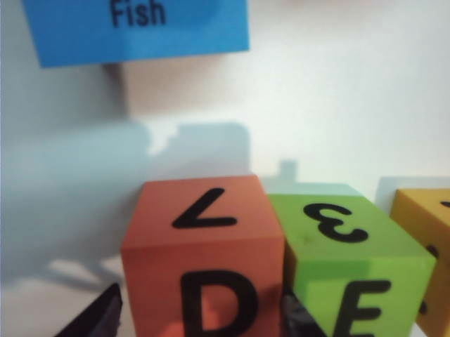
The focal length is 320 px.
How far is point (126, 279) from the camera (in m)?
0.096
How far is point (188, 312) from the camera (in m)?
0.104
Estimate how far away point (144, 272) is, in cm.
9.6
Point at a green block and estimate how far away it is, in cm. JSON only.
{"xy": [351, 260], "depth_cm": 10.6}
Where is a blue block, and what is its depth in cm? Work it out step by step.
Position in the image: (137, 28)
Opposite edges: (31, 33), (249, 33)
Size in pixels = 249 - 31 = 218 px
Physical size ≈ 4.9 cm
Distance = focal length · physical size / size in pixels = 320 · 4.9 / 218 = 7.2 cm
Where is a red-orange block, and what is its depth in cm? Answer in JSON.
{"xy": [204, 260], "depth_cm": 9.7}
